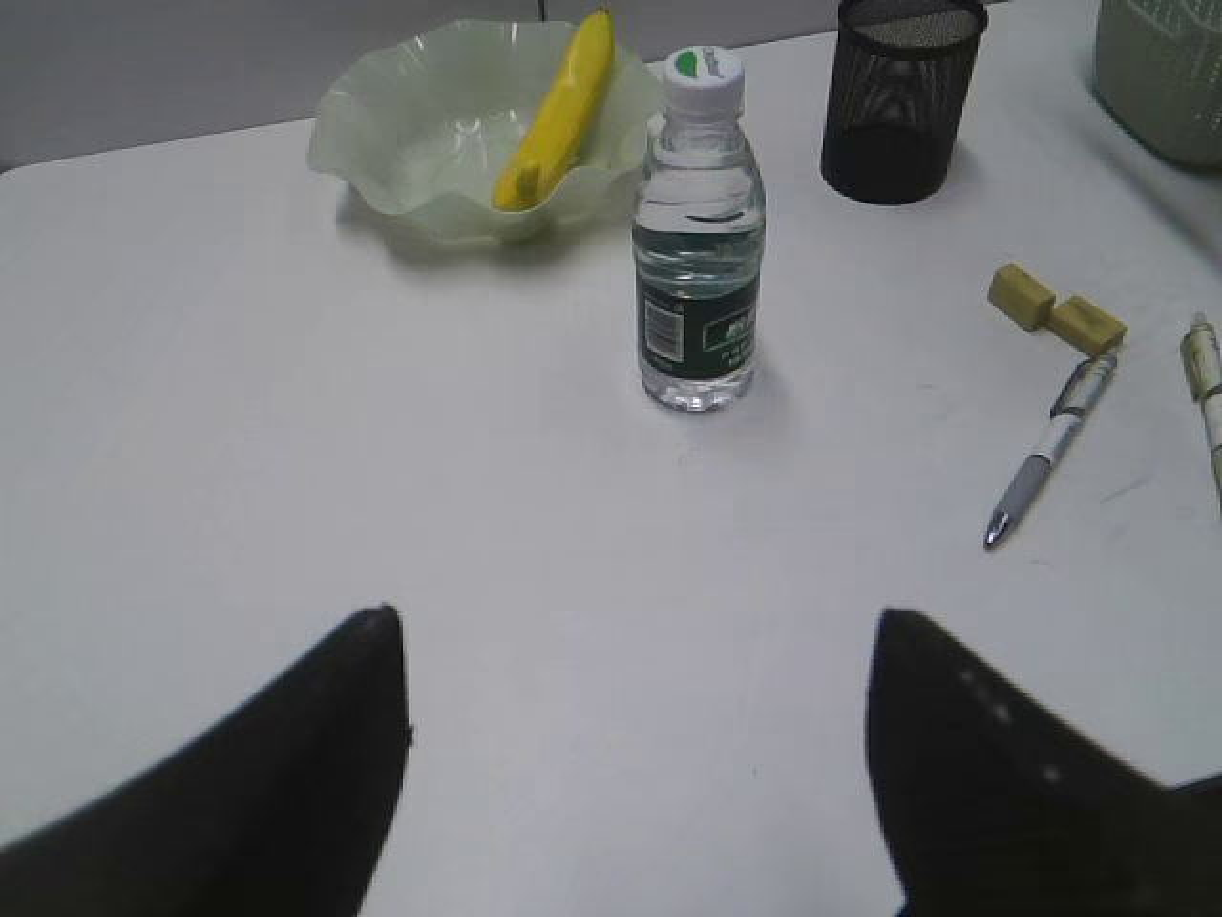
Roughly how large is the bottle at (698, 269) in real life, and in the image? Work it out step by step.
Physical span ~ 17.0 cm
Edges: (698, 46), (698, 411)
Span in pixels = 411 - 46 = 365 px
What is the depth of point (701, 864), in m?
0.327
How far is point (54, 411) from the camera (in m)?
0.488
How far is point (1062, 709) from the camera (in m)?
0.358
